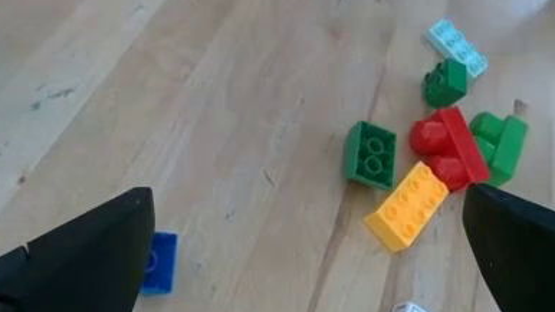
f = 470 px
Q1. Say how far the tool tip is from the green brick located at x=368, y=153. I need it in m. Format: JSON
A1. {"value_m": 0.237}

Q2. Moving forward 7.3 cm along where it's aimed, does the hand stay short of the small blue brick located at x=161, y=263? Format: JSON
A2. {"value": true}

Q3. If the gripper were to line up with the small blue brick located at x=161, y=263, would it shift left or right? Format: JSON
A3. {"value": "left"}

